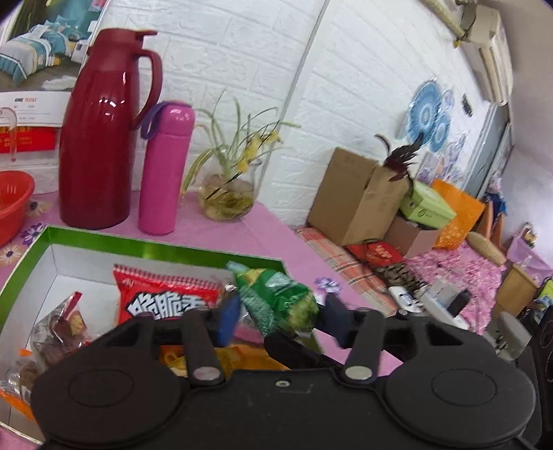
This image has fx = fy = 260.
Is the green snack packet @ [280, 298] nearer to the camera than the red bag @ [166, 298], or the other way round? The green snack packet
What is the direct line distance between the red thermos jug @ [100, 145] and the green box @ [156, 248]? 19.2 centimeters
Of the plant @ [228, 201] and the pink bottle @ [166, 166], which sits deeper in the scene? The plant
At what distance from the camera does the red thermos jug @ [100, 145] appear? 28.0 centimeters
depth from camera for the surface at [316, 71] 52.9 centimeters
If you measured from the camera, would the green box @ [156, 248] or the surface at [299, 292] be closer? The surface at [299, 292]
